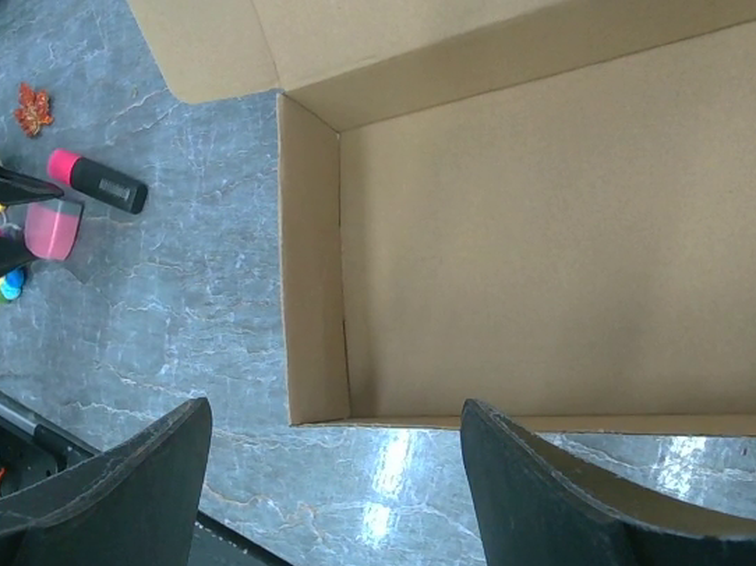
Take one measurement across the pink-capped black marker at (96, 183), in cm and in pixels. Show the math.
Real size ≈ 2.6 cm
Edges: (91, 195), (104, 164)
Size in pixels = √((104 - 91)² + (195 - 164)²) = 34 px
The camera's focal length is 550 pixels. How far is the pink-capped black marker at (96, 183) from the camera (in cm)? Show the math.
Distance from the camera = focal length · real size / size in pixels = 550 · 2.6 / 34 = 42.1 cm
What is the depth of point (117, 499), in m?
0.088
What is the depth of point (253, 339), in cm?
36.9
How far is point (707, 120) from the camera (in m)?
0.252
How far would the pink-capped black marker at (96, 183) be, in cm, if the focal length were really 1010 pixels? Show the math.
Distance from the camera = focal length · real size / size in pixels = 1010 · 2.6 / 34 = 77.2 cm
